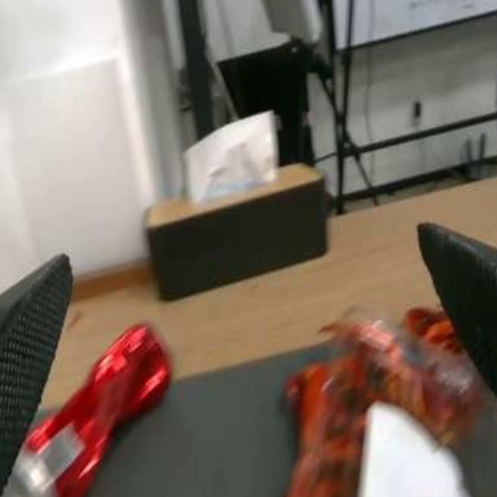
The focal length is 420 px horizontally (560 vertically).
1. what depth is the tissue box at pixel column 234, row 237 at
52.1 cm
